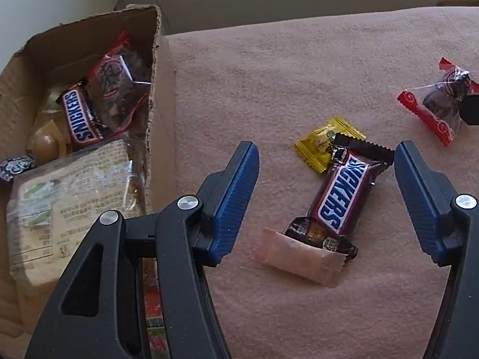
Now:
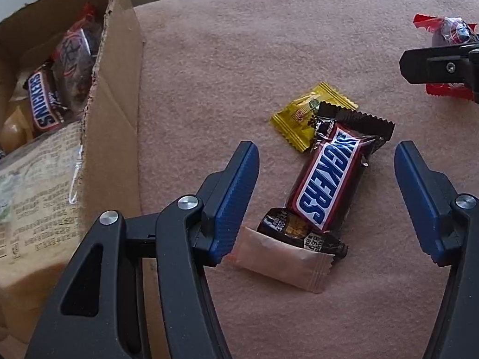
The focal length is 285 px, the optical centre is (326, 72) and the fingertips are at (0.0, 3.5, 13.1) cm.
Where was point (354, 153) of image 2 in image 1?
[364, 174]
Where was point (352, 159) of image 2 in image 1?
[362, 179]
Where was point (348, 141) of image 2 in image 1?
[359, 165]
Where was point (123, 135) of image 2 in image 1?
[168, 154]
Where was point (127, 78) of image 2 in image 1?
[168, 104]
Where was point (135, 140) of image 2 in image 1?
[173, 158]
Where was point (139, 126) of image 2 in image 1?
[176, 146]
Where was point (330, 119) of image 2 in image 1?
[344, 147]
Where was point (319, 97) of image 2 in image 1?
[334, 128]
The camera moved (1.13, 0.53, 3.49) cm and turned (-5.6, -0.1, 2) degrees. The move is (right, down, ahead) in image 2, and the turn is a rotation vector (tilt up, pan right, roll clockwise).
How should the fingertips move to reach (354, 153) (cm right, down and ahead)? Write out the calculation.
Match in image 1: (364, 174)
Lens distortion: too large to triangulate
Depth by eye ~ 13.3 cm
Right of the camera = (x - centre x) * depth / focal length = (354 - 326) * 13.3 / 285 = 1.3 cm
Down from the camera = (y - centre y) * depth / focal length = (153 - 72) * 13.3 / 285 = 3.8 cm
From the fingertips = (right, down, depth) - fingertips = (1.3, 3.8, 13.3) - (0.0, 3.5, 13.1) = (1.3, 0.3, 0.2) cm
If I closed now, would that point be between the fingertips? yes
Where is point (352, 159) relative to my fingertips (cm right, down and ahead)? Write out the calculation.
Match in image 1: (362, 179)
Lens distortion: too large to triangulate
Depth by eye ~ 13.1 cm
Right of the camera = (x - centre x) * depth / focal length = (352 - 326) * 13.1 / 285 = 1.2 cm
Down from the camera = (y - centre y) * depth / focal length = (159 - 72) * 13.1 / 285 = 4.0 cm
From the fingertips = (right, down, depth) - fingertips = (1.2, 4.0, 13.1) - (0.0, 3.5, 13.1) = (1.2, 0.5, 0.0) cm
If I closed now, would that point be between the fingertips? yes
